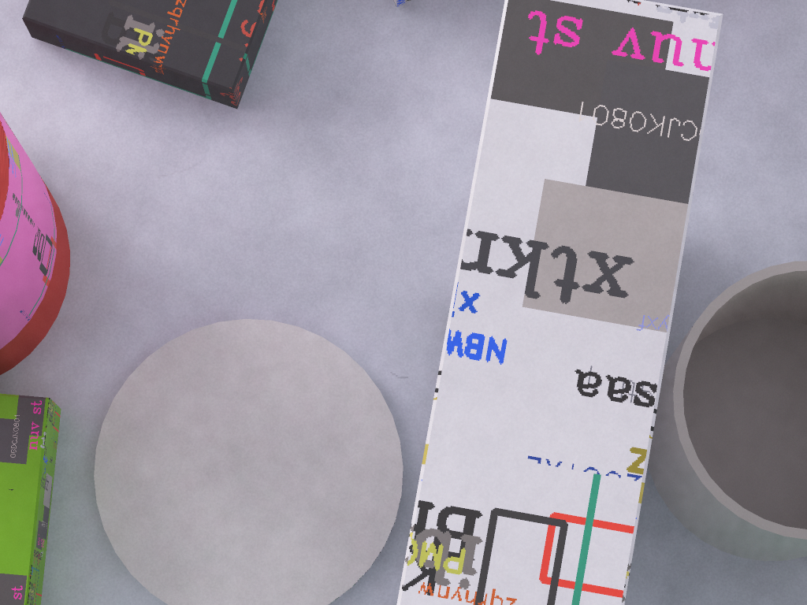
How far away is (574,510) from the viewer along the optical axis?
2.255 ft

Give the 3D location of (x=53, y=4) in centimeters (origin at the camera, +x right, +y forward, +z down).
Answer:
(-11.6, 95.6, -9.9)

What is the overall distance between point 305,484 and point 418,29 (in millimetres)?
160

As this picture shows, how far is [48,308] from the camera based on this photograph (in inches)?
37.22

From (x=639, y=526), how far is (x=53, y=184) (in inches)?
8.99

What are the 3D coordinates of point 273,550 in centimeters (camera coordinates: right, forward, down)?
(-4.3, 95.2, 8.2)

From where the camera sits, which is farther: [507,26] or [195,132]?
[195,132]

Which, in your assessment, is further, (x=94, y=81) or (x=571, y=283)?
(x=94, y=81)

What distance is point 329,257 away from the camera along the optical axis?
3.185ft

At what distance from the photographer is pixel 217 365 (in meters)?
0.961

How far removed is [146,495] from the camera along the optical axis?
955 millimetres

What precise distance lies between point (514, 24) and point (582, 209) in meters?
0.049

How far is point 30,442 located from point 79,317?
5.8cm

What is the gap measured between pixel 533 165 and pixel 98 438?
11.81 inches

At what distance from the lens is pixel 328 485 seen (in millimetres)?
955

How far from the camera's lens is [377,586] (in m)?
0.954

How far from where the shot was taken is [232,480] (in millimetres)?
955

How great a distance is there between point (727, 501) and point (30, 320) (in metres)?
0.234

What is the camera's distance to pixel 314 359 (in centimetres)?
96.2

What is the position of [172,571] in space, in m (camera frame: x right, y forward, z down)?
(-0.076, 0.951, 0.089)
